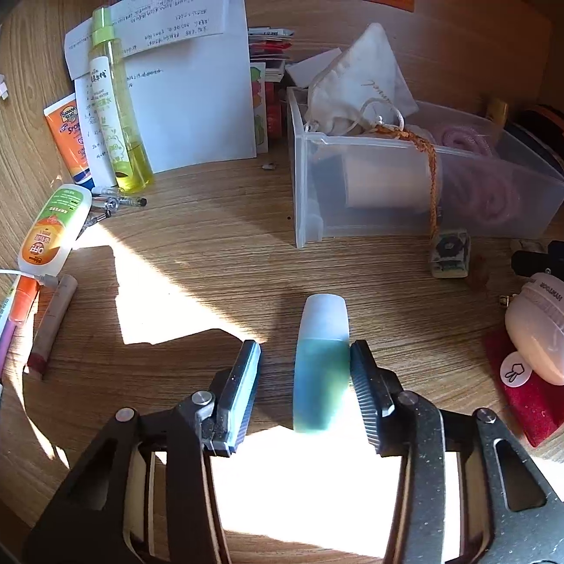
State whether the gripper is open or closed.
It is open.

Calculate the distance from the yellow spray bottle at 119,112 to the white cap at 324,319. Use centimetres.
25.9 cm

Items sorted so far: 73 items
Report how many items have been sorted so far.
73 items have been sorted so far.

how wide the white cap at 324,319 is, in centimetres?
2.1 cm

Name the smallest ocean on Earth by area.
The Arctic Ocean

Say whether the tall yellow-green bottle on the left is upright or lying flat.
The yellow-green bottle is upright.

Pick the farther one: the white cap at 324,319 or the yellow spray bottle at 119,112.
the yellow spray bottle

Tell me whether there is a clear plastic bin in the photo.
Yes, there is a clear plastic bin.

